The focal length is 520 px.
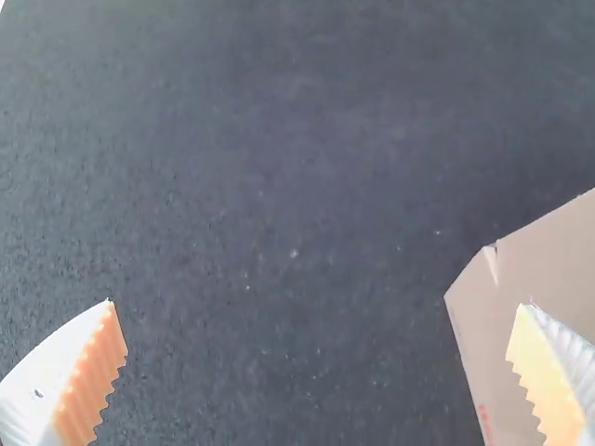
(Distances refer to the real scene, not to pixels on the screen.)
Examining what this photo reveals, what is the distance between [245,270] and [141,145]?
0.419 ft

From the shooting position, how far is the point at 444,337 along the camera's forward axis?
0.989ft

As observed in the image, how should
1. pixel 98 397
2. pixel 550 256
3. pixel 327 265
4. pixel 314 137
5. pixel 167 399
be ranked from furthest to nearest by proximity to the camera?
pixel 314 137 → pixel 327 265 → pixel 167 399 → pixel 550 256 → pixel 98 397

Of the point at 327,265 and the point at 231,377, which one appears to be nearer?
the point at 231,377

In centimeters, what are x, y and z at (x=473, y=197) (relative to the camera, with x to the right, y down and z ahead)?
(10.5, -2.4, 34.0)

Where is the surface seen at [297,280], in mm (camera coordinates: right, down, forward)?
(-14, 29, 315)

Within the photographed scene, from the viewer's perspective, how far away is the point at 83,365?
10.0cm

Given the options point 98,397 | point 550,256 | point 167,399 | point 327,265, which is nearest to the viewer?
point 98,397

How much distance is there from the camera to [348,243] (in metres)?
0.325

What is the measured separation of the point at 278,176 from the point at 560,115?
237 mm

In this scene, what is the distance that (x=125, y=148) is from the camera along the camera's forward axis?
353 mm

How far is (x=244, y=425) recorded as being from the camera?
0.279 metres

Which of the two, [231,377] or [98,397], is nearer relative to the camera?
[98,397]

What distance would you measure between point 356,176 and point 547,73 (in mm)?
208

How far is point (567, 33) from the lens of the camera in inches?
16.42

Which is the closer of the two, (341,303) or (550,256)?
(550,256)

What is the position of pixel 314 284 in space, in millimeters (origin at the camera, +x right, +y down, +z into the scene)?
(-4, 32, 314)

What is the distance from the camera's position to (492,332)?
0.796 feet

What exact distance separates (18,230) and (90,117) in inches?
4.30

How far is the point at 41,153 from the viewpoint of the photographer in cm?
35.3

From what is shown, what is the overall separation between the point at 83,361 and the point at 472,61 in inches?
15.09

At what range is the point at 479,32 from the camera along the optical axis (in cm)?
40.7

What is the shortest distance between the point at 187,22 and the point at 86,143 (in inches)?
5.60
